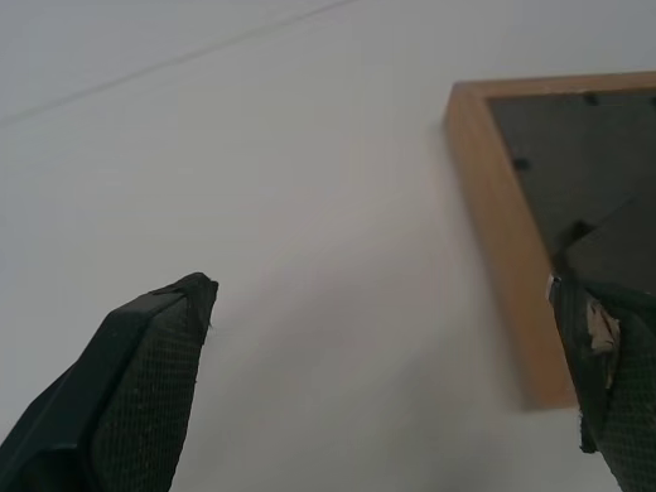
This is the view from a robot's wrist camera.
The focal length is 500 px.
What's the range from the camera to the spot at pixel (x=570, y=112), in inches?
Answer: About 7.1 in.
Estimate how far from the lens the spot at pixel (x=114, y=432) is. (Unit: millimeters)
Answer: Estimated at 62 mm.
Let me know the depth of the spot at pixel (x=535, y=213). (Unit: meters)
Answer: It's roughly 0.159 m from the lens.
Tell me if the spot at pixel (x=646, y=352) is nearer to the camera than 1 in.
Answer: No
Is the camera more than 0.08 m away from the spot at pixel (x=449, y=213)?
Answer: Yes
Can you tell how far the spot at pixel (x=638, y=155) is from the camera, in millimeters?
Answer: The camera is 170 mm from the spot at pixel (x=638, y=155).
